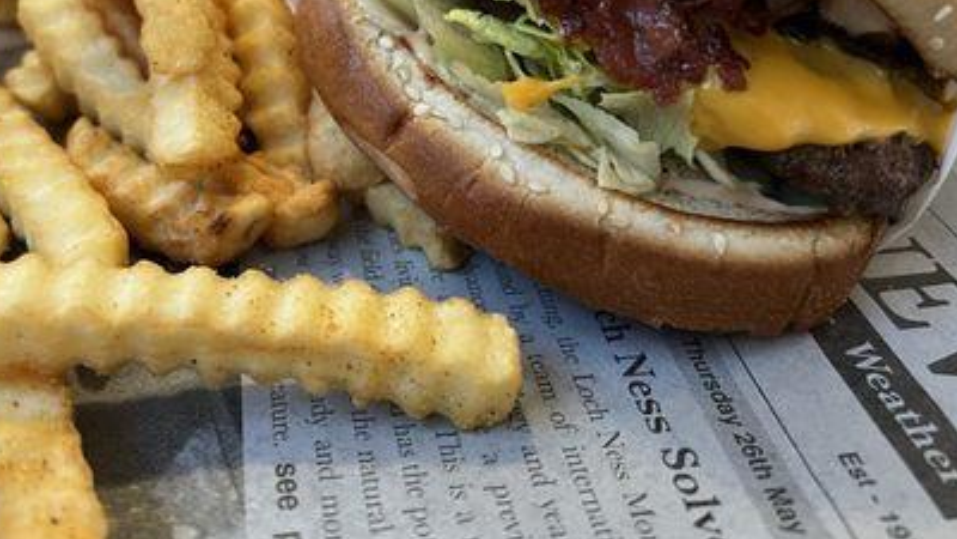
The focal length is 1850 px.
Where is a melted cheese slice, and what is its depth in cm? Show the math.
Position in the image: (814, 101)
Endpoints: (695, 97), (953, 111)
Size in the image = √((953 − 695)² + (111 − 97)²) = 258 px
Physical size ≈ 4.1 cm
Distance = focal length × physical size ÷ size in the image = 1850 × 4.1 ÷ 258 = 29.4 cm
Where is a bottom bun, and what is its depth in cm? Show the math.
Position in the image: (565, 195)
Endpoints: (302, 61), (819, 319)
Size in the image = √((819 − 302)² + (319 − 61)²) = 578 px
Physical size ≈ 9.4 cm
Distance = focal length × physical size ÷ size in the image = 1850 × 9.4 ÷ 578 = 30.1 cm
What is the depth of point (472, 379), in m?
0.277
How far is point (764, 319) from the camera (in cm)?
30.3
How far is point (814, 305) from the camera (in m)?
0.303
